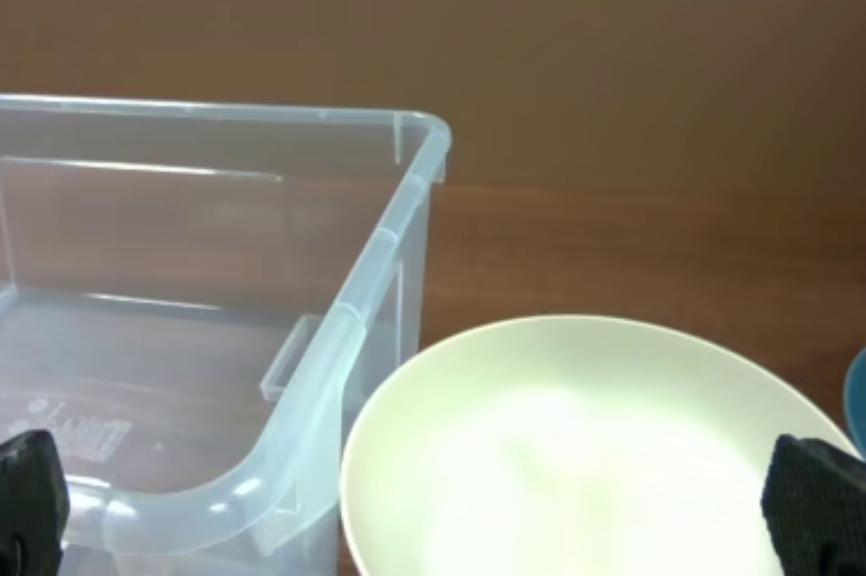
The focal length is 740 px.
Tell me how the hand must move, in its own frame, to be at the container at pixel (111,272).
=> 20.7 centimetres left; 16.3 centimetres down; 33.0 centimetres forward.
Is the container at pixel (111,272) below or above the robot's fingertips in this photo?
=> Above.
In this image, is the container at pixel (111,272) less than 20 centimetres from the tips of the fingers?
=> No.
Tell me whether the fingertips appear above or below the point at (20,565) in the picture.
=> Above.
